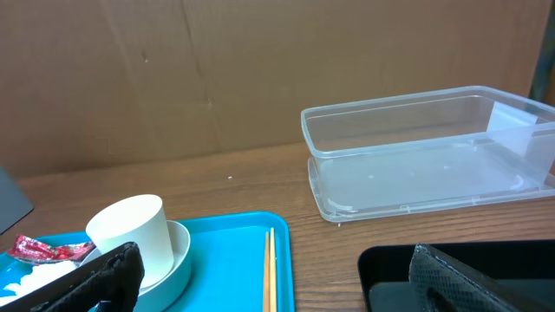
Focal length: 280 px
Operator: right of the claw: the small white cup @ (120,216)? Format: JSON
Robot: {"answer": false}
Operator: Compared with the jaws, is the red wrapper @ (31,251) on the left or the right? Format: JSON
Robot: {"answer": "left"}
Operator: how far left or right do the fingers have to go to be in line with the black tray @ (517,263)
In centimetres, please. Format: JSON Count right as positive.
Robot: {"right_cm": 22.1}
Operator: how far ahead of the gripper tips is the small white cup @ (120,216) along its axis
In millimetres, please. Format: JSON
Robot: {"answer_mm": 186}
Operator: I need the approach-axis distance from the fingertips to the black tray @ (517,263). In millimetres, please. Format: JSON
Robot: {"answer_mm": 121}
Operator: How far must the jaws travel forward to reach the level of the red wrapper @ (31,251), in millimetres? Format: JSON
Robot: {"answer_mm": 207}
